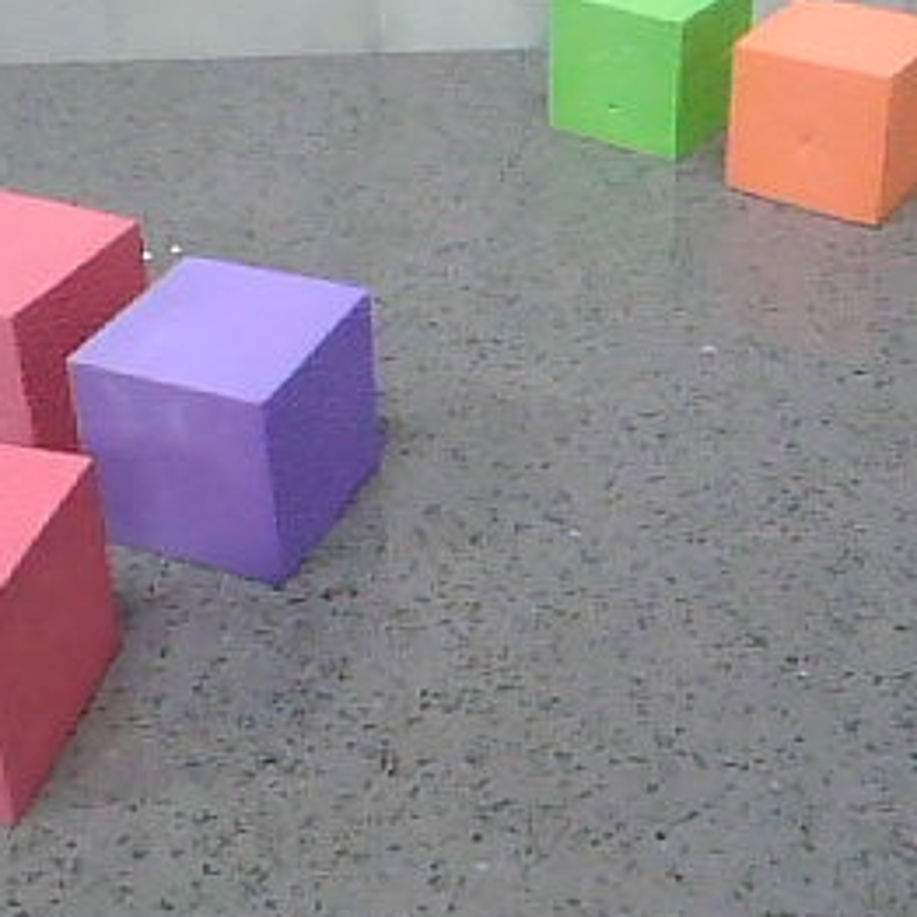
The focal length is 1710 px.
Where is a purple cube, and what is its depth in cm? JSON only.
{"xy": [225, 393], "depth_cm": 43.7}
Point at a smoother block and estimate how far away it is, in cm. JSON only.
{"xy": [645, 26], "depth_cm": 66.2}
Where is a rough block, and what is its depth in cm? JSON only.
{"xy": [1, 516], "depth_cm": 39.4}
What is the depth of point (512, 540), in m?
0.48
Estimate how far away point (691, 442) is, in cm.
51.6
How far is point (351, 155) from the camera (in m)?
0.69
